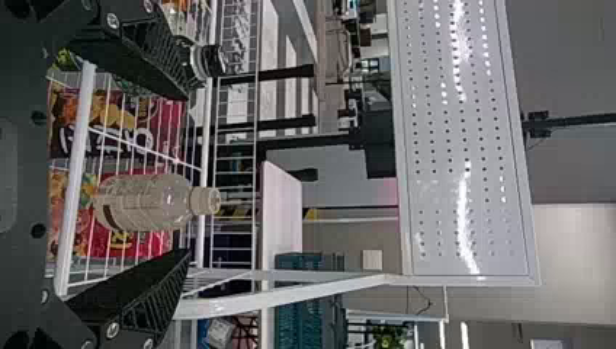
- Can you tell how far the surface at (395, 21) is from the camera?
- 52.2 cm
